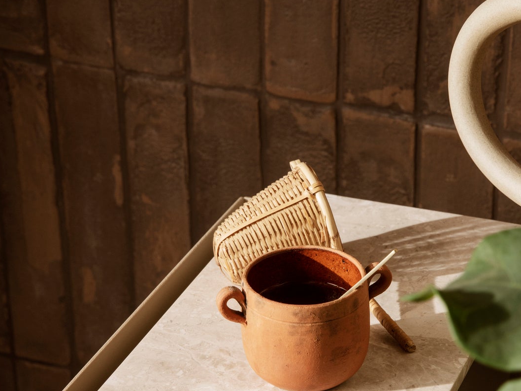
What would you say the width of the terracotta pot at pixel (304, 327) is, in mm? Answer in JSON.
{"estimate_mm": 126}

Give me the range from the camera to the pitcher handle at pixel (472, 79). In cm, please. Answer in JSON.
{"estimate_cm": 126.8}

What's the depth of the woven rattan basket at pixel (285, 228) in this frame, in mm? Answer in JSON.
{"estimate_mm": 1288}

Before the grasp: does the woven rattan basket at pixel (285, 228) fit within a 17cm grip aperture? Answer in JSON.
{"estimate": true}

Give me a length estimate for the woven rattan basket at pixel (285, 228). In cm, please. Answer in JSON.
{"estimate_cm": 18.5}

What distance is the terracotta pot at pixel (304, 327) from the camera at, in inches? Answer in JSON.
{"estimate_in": 45.7}

